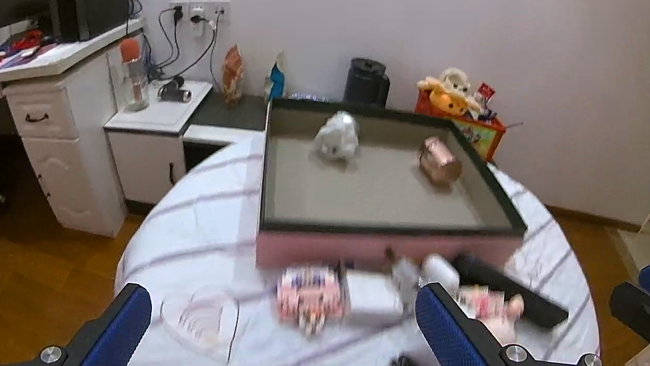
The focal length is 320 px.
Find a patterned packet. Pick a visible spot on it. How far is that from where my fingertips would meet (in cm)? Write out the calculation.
Where the fingertips would meet: at (279, 277), depth ≈ 13.1 cm
Patterned packet: at (312, 298), depth ≈ 24.1 cm
Ahead = object depth − fingertip depth = 24.1 − 13.1 = 11.0 cm
Right of the fingertips ≈ 2.6 cm
Down from the fingertips ≈ 4.7 cm
Straight-line distance = √(ahead² + right² + down²) = √(11.0² + 2.6² + 4.7²) = 12.2 cm
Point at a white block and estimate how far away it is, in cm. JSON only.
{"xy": [370, 294], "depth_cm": 24.7}
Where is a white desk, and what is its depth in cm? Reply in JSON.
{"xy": [45, 96], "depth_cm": 73.7}
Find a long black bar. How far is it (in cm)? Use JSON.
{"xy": [511, 288], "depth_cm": 23.4}
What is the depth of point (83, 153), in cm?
89.0
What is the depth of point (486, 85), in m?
1.06
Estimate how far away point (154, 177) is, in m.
1.12
